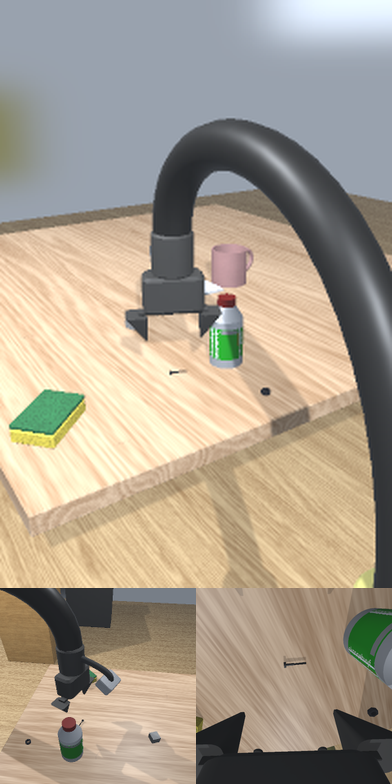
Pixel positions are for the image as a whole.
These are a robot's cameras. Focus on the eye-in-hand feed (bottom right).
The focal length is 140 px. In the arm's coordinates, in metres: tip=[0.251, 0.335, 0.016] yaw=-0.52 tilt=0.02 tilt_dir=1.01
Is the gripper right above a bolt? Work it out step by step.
Bolt: at (293, 663)
Where the gripper would land: (288, 676)
Offset right in the picture ≈ 0.007 m
Offset up in the picture ≈ 0.019 m
Picture right, in the arm's axes = (cos(yaw), sin(yaw)) = (cos(-0.52), sin(-0.52)) = (0.868, -0.497)
Picture up, in the arm's axes = (-sin(yaw), cos(yaw)) = (0.497, 0.868)
Move = offset right × picture right + offset up × picture up = 0.007 × (0.868, -0.497) + 0.019 × (0.497, 0.868) = (0.016, 0.013) m
New position = tip + move = (0.251, 0.335) + (0.016, 0.013) = (0.267, 0.348) m
Length of the move = √(0.016² + 0.013²) = 0.021 m
Lined up (within 0.02 m)? 0.021 ≥ 0.02, so no
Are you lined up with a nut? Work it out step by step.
Nut: at (373, 713)
Where the gripper would land: (288, 676)
Offset right in the picture ≈ 0.131 m
Offset up in the picture ≈ -0.067 m
Picture right, in the arm's axes = (cos(yaw), sin(yaw)) = (cos(-0.52), sin(-0.52)) = (0.868, -0.497)
Picture up, in the arm's axes = (-sin(yaw), cos(yaw)) = (0.497, 0.868)
Move = offset right × picture right + offset up × picture up = 0.131 × (0.868, -0.497) + (-0.067) × (0.497, 0.868) = (0.080, -0.123) m
New position = tip + move = (0.251, 0.335) + (0.080, -0.123) = (0.331, 0.212) m
Length of the move = √(0.080² + (-0.123)²) = 0.147 m
Lined up (within 0.02 m)? 0.147 ≥ 0.02, so no
